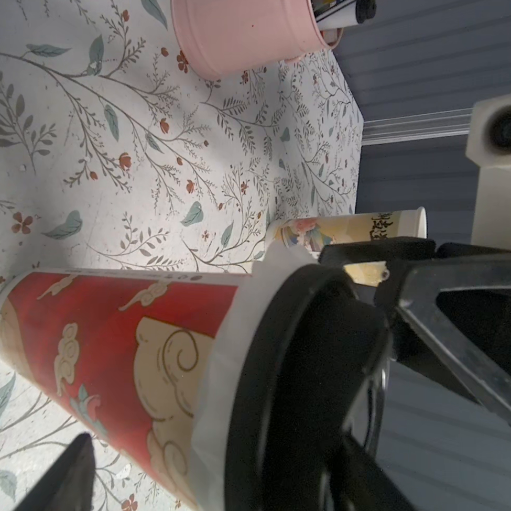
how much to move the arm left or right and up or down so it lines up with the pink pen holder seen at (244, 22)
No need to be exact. 3 cm to the right, then 11 cm up
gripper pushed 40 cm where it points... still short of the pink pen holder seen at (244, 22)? nope
